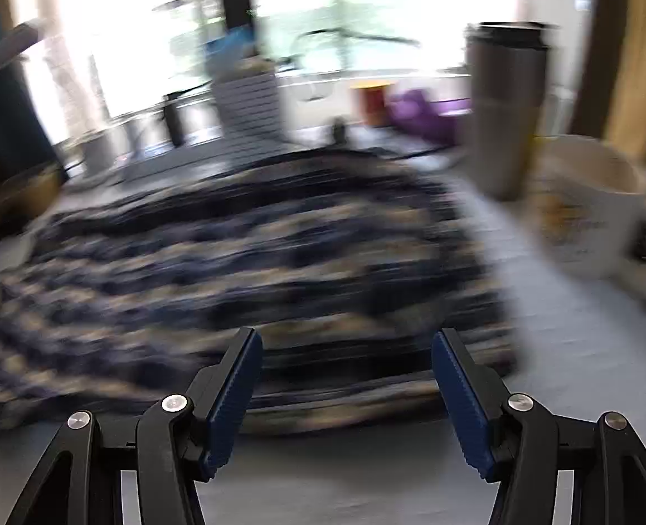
[request] How long would a straight line from the surface at (456,272) to the surface at (185,416) be? Tell me briefly.
[reply] About 153mm.
[request] need distance the surface at (446,336) to the surface at (245,224)
Tell me briefly.
[reply] Just about 190mm.
[request] In this picture, how far from the camera is the surface at (245,224)? Tell me briefly.
[reply] 257mm or so.
[request] Let me know how far beyond the surface at (185,416) the surface at (161,163) sits along the viewing direction. Tell me briefly.
[reply] It's 387mm farther away.
[request] Identify whichever of the surface at (456,272) and the surface at (180,496) lies farther from the camera. Tell me briefly.
[reply] the surface at (456,272)
